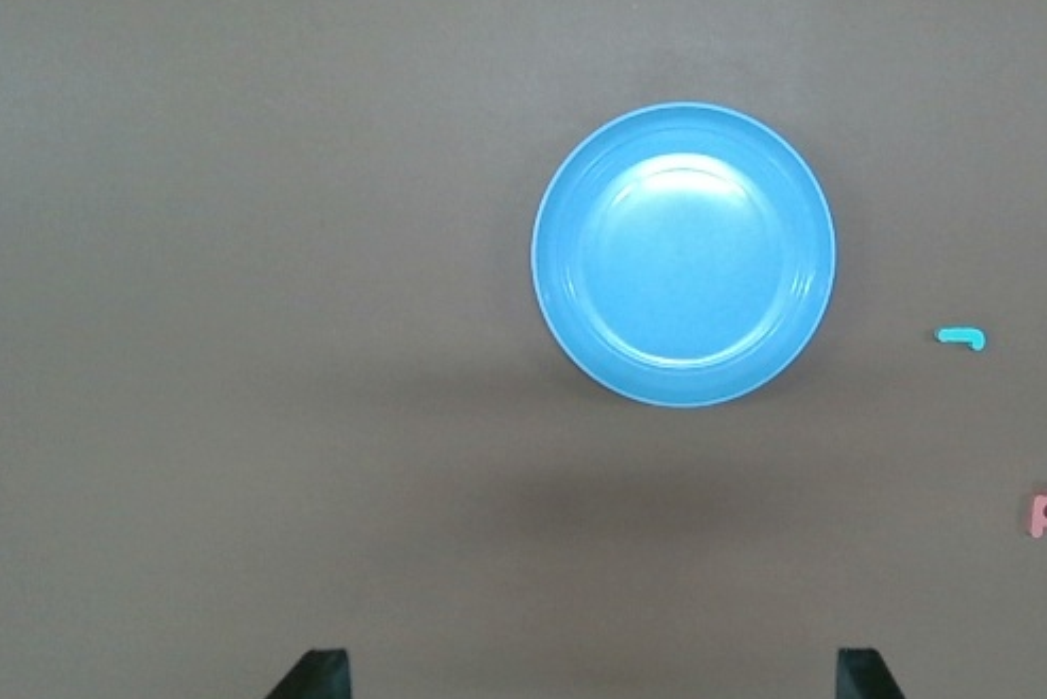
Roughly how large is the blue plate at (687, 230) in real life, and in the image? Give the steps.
Actual size ≈ 19.7 cm
Opposite edges: (576, 361), (790, 146)
Size in pixels = √((790 − 576)² + (361 − 146)²) = 303 px
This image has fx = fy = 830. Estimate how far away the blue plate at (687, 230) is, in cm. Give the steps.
Distance from the camera = focal length × actual size ÷ size in pixels = 830 × 19.7 ÷ 303 = 54.0 cm
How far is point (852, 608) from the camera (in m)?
0.604
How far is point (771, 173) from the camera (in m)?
0.536
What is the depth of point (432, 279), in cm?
55.9
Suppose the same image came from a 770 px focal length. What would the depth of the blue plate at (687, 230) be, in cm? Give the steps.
Distance from the camera = focal length × actual size ÷ size in pixels = 770 × 19.7 ÷ 303 = 50.1 cm
